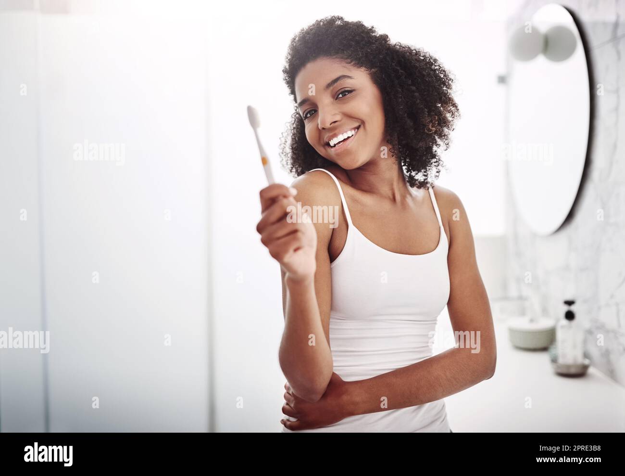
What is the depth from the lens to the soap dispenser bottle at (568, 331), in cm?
98.2
